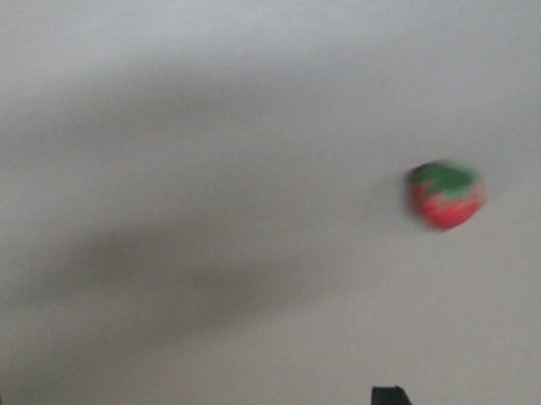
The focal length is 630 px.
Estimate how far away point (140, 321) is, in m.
0.332
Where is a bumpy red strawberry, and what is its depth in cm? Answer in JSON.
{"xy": [446, 188], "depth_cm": 31.4}
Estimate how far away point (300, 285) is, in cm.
33.1
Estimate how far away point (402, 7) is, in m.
0.306
